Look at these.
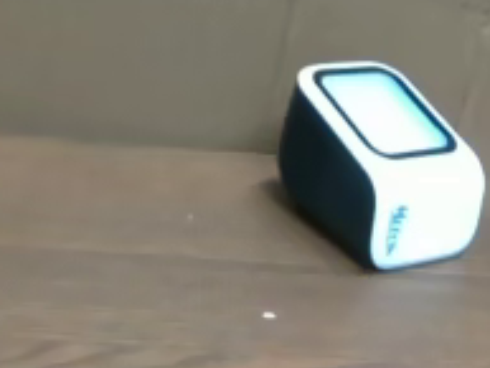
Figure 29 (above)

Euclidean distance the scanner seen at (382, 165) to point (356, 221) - 0.037m
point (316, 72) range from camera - 0.548m
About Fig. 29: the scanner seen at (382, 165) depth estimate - 0.499m
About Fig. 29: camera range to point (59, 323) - 0.404m
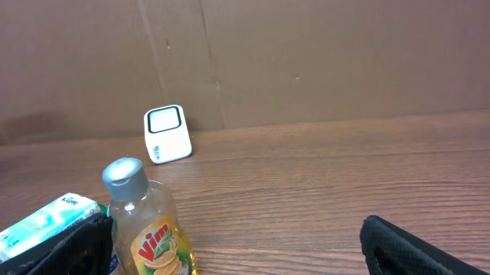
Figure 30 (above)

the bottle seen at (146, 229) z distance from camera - 0.207m
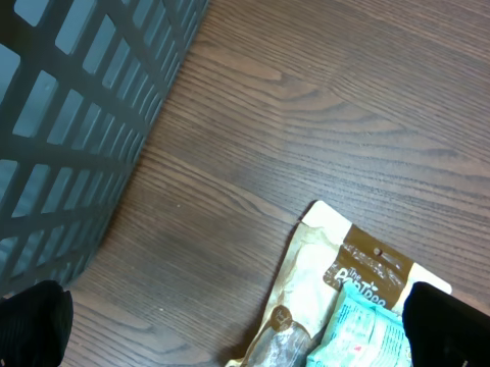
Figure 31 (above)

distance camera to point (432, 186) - 0.330m
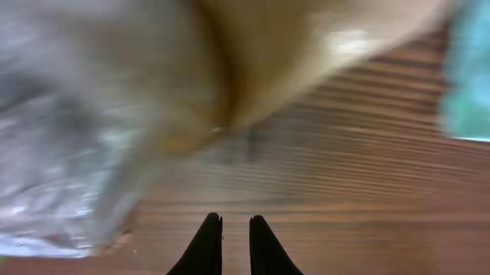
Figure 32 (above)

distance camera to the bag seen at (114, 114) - 0.089m
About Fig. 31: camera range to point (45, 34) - 0.115m
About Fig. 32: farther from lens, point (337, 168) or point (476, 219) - Point (476, 219)
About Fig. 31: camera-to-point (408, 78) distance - 0.335m
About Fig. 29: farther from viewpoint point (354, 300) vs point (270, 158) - Point (270, 158)
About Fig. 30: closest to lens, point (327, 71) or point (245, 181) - Point (245, 181)
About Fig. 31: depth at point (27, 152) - 0.137m
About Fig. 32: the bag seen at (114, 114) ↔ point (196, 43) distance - 0.041m
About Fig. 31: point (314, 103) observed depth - 0.334m
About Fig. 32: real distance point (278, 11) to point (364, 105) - 0.045m
